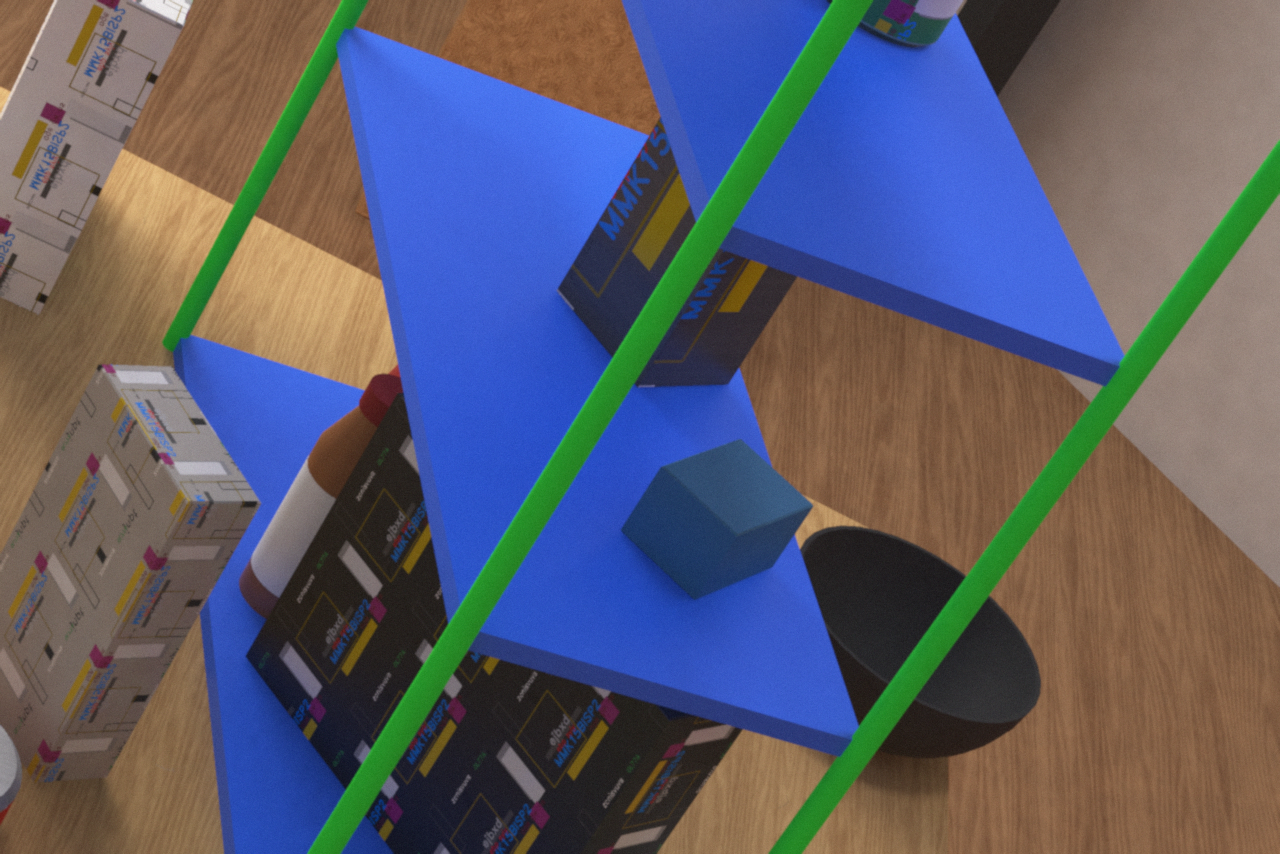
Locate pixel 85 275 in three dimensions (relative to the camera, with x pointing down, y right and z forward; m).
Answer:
(-0.084, -0.306, 1.777)

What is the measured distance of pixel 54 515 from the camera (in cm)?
142.3

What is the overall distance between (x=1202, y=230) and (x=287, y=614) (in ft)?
9.798

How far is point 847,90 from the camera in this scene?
134.9 centimetres

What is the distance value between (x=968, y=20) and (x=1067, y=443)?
10.729ft

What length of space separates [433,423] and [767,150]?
11.23 inches

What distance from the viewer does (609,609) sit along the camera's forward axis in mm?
1351

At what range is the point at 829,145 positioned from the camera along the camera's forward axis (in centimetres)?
129.5

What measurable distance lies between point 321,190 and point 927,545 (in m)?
0.853

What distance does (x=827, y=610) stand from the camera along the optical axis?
1847mm

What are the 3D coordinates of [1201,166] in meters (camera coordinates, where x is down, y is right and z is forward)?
(-0.352, 0.758, 4.347)

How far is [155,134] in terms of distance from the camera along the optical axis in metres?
3.790

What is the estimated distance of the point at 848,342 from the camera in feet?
13.987

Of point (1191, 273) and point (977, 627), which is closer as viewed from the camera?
point (1191, 273)

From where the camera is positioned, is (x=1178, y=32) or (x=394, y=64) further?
(x=1178, y=32)

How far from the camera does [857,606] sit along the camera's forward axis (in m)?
1.859

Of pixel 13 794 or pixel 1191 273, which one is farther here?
pixel 13 794
